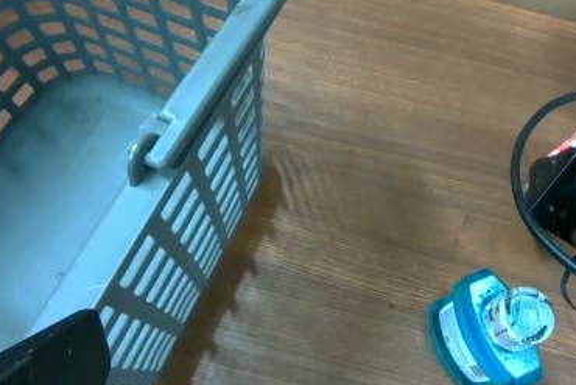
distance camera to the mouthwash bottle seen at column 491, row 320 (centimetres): 29.8
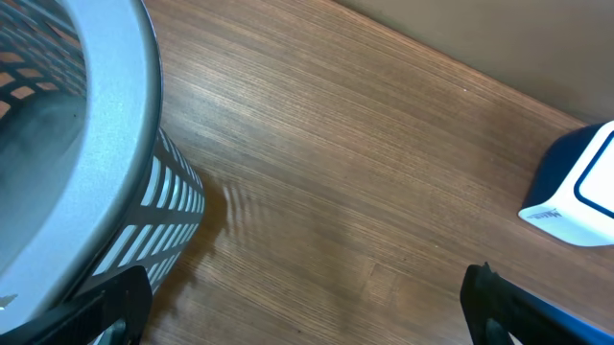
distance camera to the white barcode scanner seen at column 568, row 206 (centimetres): 32.1
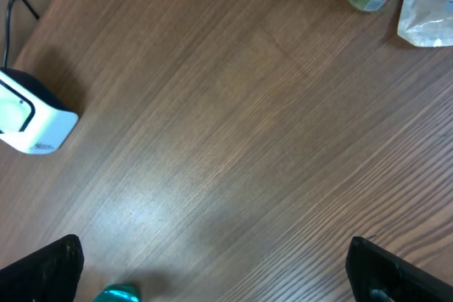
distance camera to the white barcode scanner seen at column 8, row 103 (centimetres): 38.0
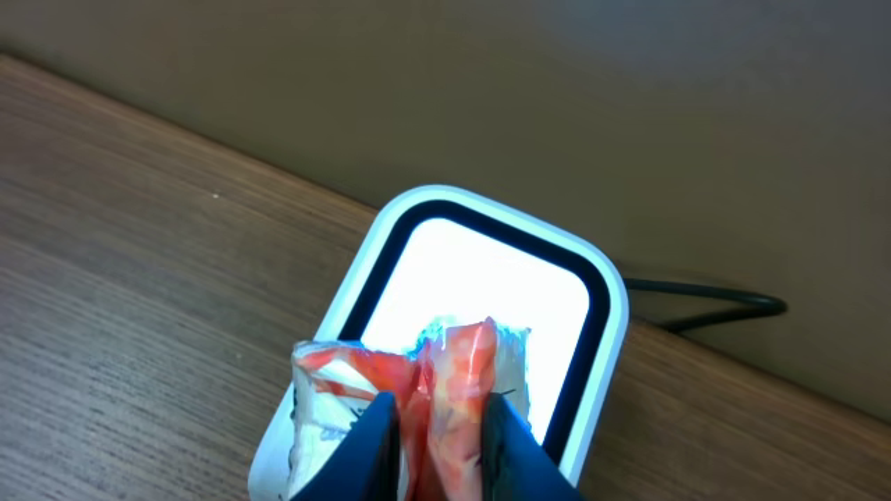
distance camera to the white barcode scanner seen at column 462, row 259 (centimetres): 14.6
